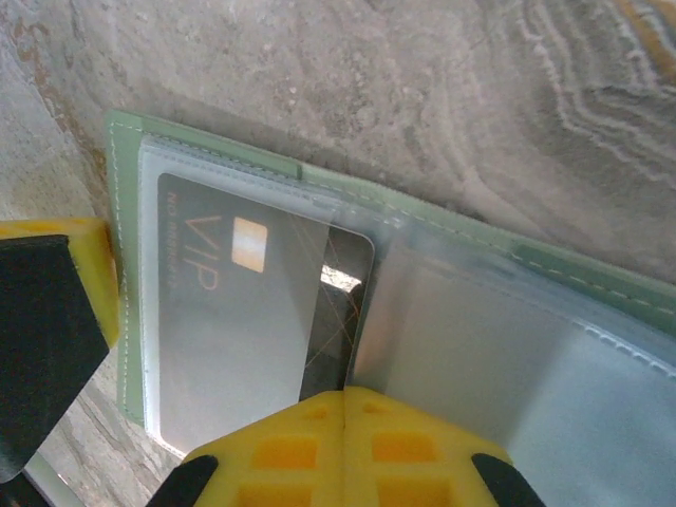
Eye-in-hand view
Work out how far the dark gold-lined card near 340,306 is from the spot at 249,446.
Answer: About 0.033 meters.
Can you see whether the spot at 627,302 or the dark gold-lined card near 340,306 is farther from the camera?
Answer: The dark gold-lined card near 340,306.
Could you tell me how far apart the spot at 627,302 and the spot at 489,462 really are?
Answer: About 0.034 meters.
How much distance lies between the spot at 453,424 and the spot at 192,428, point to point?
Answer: About 0.080 meters.
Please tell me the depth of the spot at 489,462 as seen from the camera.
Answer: About 0.061 meters.
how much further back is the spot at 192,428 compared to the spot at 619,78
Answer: About 0.064 meters.
